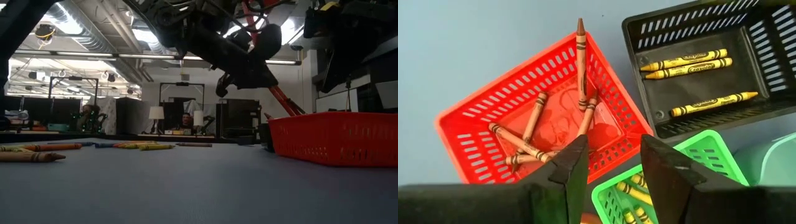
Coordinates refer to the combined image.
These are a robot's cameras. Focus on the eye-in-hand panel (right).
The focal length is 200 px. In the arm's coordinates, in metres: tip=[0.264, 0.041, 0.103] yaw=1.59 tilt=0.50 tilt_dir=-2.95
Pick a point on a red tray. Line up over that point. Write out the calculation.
Red tray: pixel (473, 121)
Spot straight below the gripper: (614, 141)
Error right in the picture ≈ -0.137 m
Error up in the picture ≈ 0.019 m
Picture right, in the arm's axes = (cos(yaw), sin(yaw)) = (cos(1.59), sin(1.59)) = (-0.019, 1.000)
Picture up, in the arm's axes = (-sin(yaw), cos(yaw)) = (-1.000, -0.019)
Move = error right × picture right + error up × picture up = -0.137 × (-0.019, 1.000) + 0.019 × (-1.000, -0.019) = (-0.016, -0.137) m
Target = tip + move = (0.264, 0.041) + (-0.016, -0.137) = (0.248, -0.096) m
Distance to move = √((-0.016)² + (-0.137)²) = 0.138 m
Lined up before the move (within 0.02 m)? 0.138 ≥ 0.02, so no
